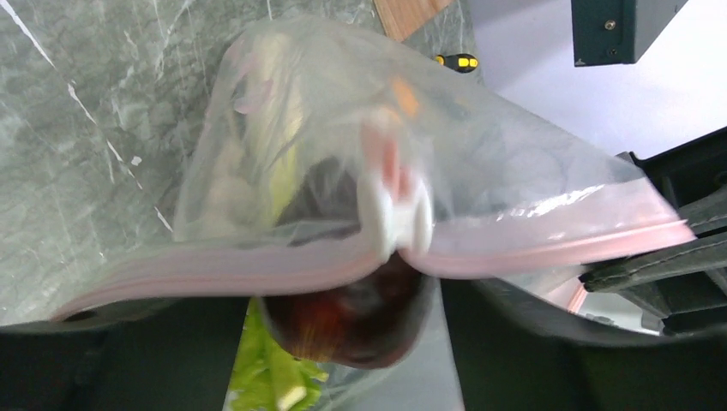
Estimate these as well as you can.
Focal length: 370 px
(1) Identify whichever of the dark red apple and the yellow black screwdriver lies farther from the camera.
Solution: The yellow black screwdriver.
